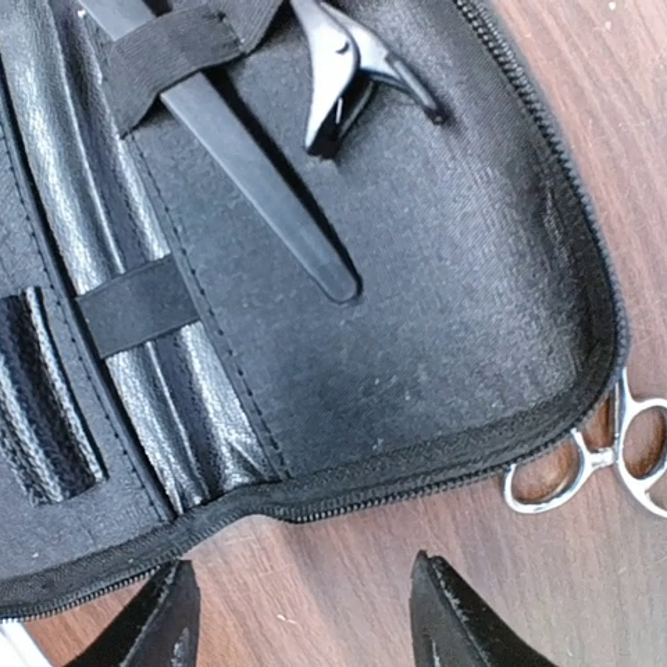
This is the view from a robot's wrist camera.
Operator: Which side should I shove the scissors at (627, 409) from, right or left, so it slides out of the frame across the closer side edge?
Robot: left
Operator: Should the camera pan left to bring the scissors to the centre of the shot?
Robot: no
